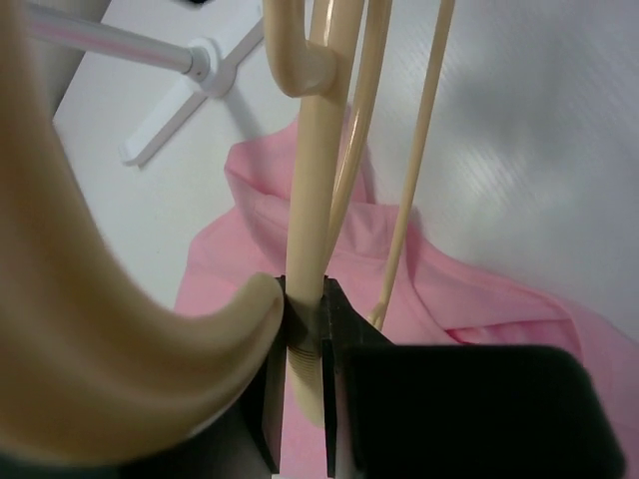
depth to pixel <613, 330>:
26.1cm.
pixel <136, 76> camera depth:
51.3cm.
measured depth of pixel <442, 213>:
31.5cm.
